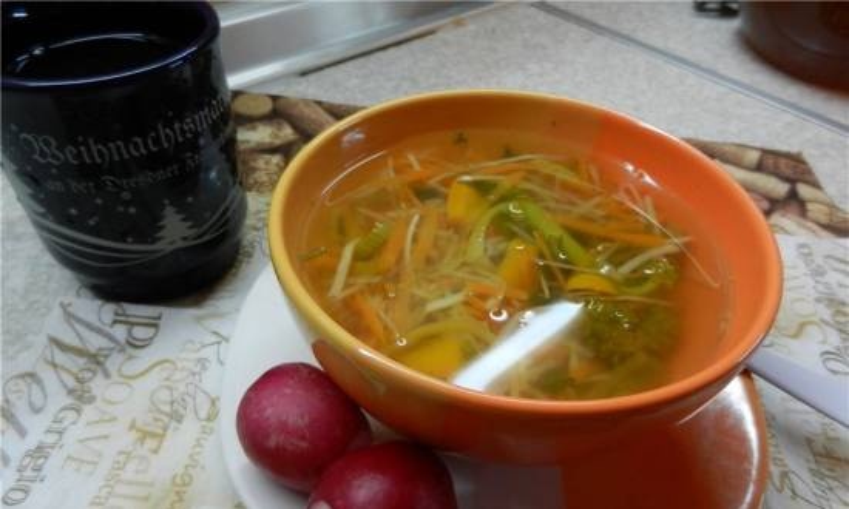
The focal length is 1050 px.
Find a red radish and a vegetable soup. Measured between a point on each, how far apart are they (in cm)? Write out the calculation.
Red radish: pixel (298, 423), depth ≈ 31.4 cm
Vegetable soup: pixel (514, 266), depth ≈ 34.7 cm
Gap across the image ≈ 8.2 cm
Depth gap = 34.7 − 31.4 = 3.3 cm
Total distance = √(gap across the image² + depth gap²) = √(8.2² + 3.3²) = 8.8 cm
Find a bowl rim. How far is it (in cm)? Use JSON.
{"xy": [513, 403], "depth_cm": 27.2}
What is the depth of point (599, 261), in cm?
35.6
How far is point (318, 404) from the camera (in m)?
0.317
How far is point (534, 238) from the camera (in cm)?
36.0
